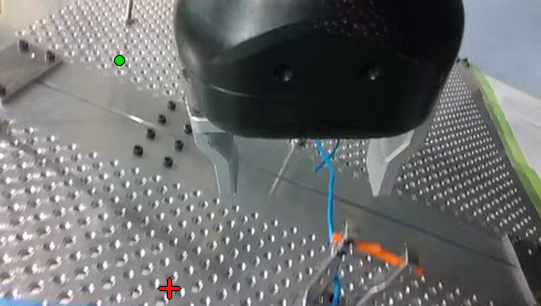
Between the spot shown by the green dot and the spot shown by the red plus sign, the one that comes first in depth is the spot shown by the red plus sign.
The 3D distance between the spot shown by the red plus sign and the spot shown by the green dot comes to 31.5 cm.
